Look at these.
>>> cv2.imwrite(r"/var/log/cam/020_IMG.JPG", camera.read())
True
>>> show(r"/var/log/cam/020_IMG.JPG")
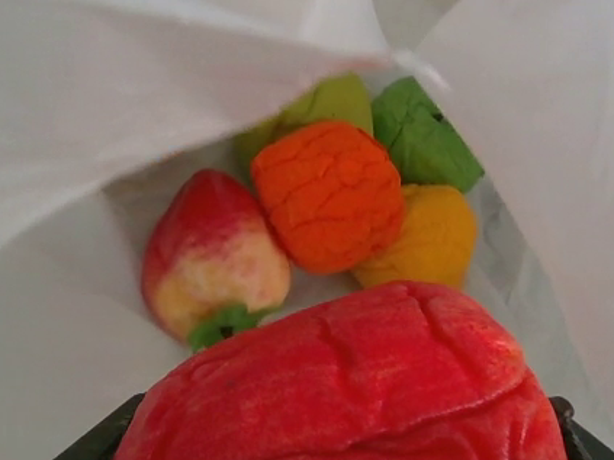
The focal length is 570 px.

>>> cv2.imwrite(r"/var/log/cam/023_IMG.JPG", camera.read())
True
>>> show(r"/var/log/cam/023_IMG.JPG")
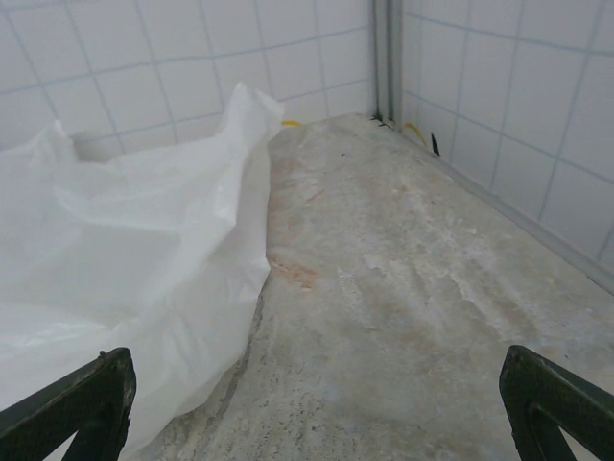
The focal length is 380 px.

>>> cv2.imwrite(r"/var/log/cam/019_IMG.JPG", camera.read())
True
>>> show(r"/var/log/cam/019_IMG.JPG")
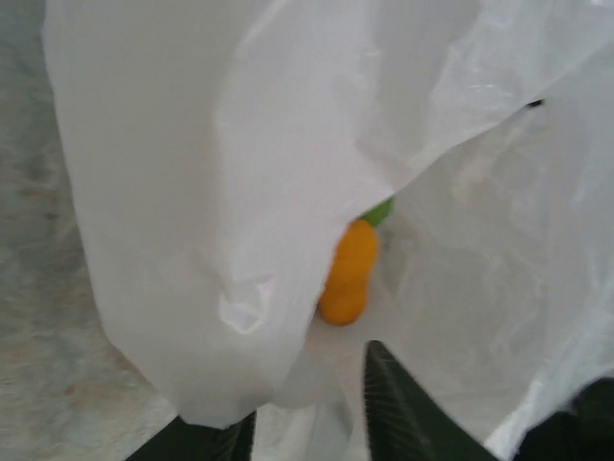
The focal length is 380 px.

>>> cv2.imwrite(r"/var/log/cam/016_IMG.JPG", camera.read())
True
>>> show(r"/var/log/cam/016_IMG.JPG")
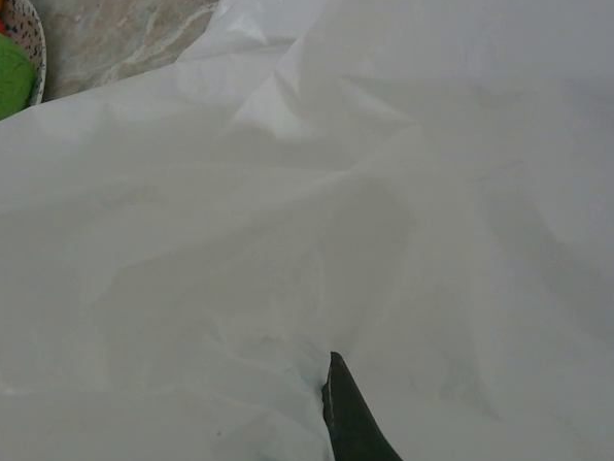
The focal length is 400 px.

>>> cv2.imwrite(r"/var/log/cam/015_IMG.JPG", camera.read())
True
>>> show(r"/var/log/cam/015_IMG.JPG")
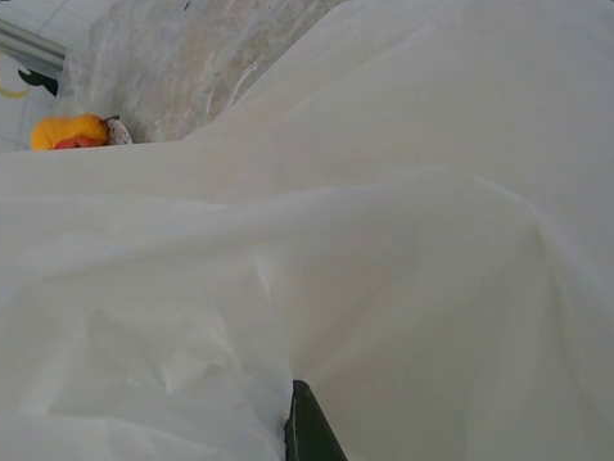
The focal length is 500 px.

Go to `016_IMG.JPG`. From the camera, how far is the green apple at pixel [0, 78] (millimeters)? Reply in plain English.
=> About 304 mm.
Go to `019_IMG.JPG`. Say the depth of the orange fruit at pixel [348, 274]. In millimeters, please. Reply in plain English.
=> The camera is 283 mm from the orange fruit at pixel [348, 274].
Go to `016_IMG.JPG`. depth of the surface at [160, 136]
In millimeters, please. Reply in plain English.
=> 266 mm from the camera.
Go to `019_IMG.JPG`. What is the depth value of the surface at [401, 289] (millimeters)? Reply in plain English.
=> Estimated at 402 mm.
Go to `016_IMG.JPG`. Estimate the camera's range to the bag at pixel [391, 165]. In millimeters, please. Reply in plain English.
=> I'd estimate 223 mm.
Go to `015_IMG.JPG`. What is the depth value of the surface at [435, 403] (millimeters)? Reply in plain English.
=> 203 mm.
